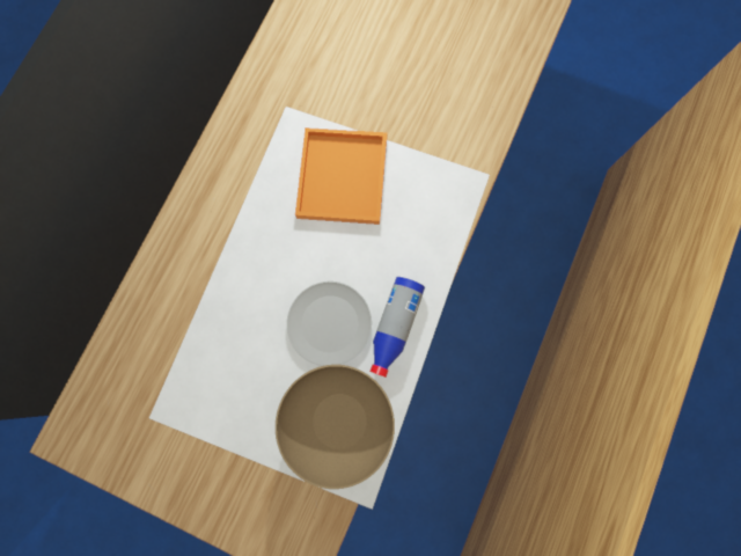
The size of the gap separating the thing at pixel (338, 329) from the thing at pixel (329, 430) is 2.3 centimetres.
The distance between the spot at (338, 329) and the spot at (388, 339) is 10.2 centimetres.
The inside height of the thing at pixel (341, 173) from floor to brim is 1.6 centimetres.
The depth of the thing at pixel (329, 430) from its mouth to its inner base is 8.6 centimetres.
